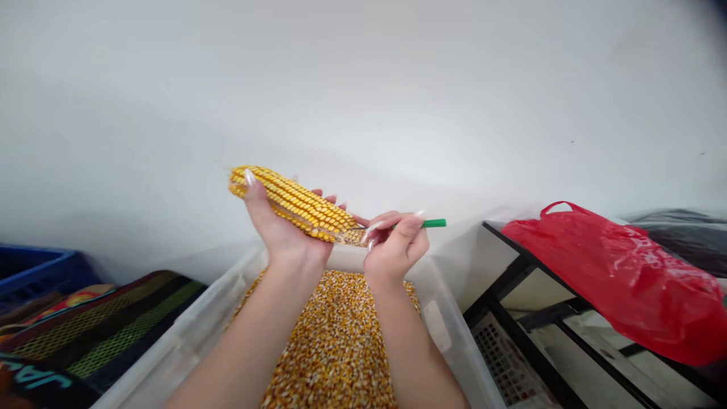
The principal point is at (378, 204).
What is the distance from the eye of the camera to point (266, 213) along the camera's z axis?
17.0cm

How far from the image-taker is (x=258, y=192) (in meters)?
0.170

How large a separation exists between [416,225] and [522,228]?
321mm

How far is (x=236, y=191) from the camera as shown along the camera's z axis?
0.187m

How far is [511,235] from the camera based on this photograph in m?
0.362

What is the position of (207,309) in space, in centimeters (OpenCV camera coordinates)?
(-28.6, 23.3, 30.0)

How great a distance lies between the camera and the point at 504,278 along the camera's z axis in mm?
464

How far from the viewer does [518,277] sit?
439 mm

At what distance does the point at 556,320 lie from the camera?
0.376m

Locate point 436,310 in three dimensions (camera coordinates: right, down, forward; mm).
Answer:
(144, 352, 449)

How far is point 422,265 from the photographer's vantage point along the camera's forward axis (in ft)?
1.906

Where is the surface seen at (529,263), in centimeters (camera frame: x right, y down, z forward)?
(34.3, 17.9, 41.0)

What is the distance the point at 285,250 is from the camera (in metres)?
0.169
